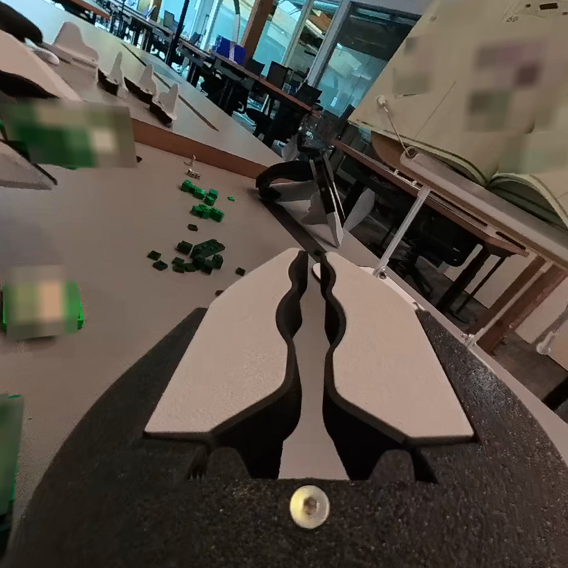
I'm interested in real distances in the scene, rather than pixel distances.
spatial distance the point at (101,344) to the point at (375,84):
39.8 cm
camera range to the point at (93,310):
20.7 cm
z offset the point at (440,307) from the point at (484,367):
184.8 cm
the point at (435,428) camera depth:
6.2 cm
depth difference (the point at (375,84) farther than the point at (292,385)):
31.3 cm
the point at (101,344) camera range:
19.1 cm
